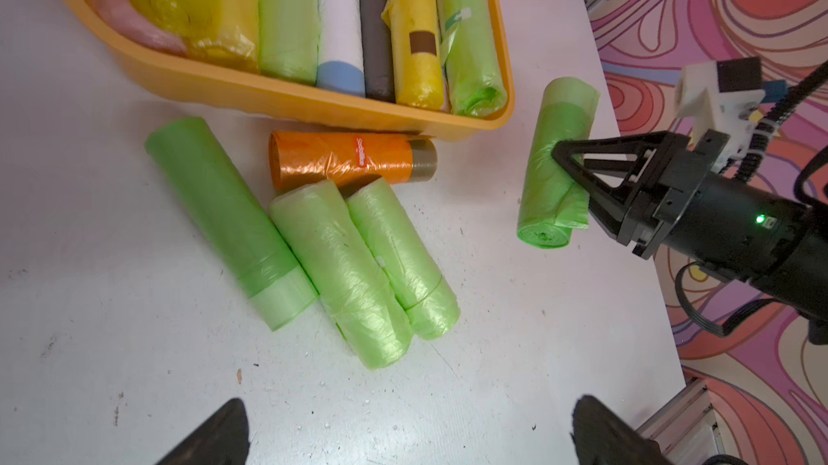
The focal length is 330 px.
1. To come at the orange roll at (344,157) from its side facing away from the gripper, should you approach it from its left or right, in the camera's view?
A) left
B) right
A
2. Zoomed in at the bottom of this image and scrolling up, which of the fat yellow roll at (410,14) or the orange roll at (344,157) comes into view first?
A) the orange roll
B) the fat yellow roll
A
